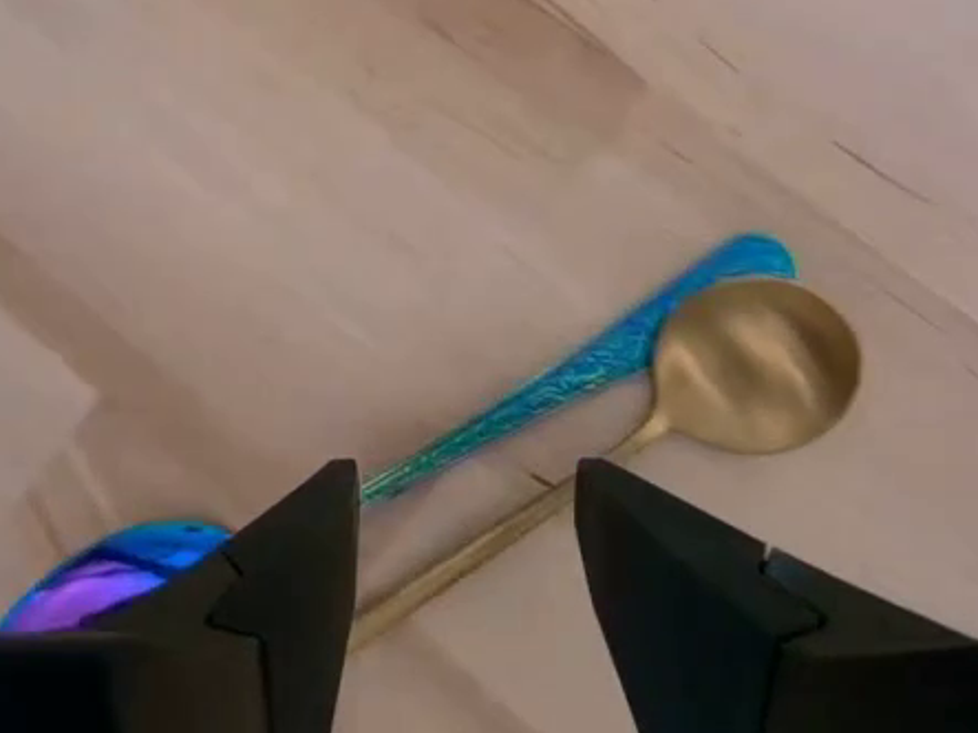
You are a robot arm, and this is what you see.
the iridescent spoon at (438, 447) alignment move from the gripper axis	left by 0.2 inches; down by 0.9 inches
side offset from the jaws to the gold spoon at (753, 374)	right by 2.6 inches
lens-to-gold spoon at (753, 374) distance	6.3 inches
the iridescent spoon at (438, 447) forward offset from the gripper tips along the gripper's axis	2.2 inches
